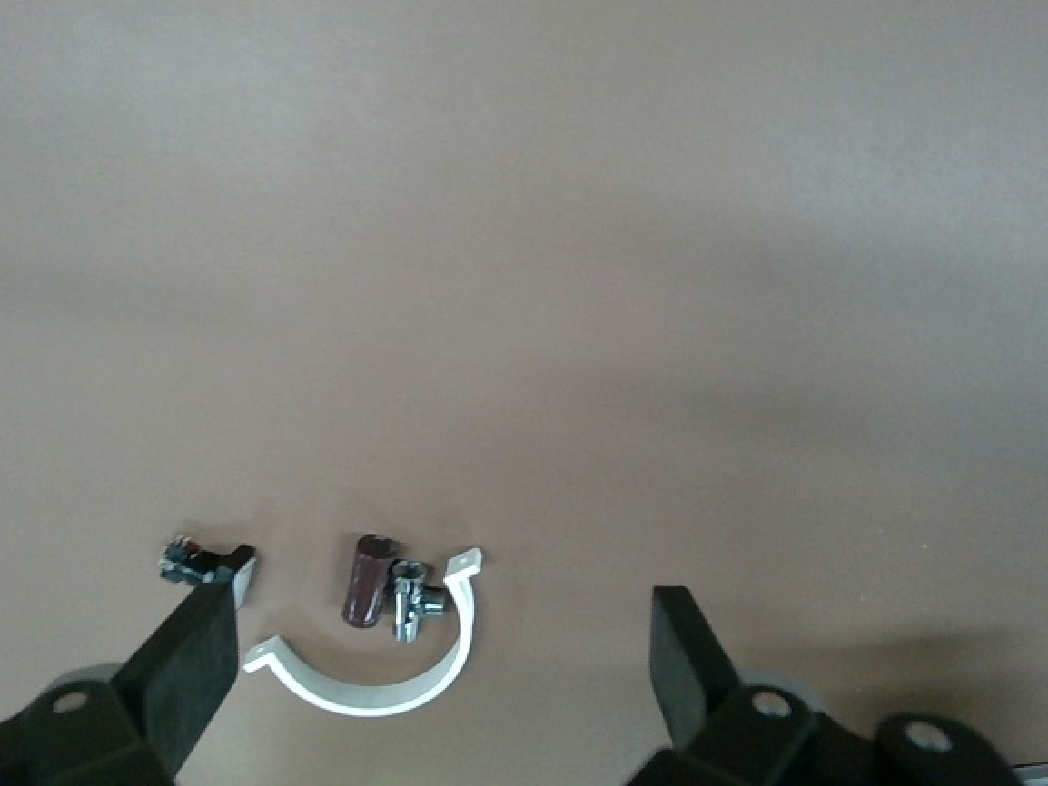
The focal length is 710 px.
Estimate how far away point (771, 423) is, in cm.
48.4
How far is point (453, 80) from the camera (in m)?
0.427
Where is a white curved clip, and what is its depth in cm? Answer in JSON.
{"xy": [349, 699], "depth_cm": 54.0}
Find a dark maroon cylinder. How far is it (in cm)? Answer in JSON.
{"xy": [375, 558], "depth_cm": 49.3}
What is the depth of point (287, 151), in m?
0.441
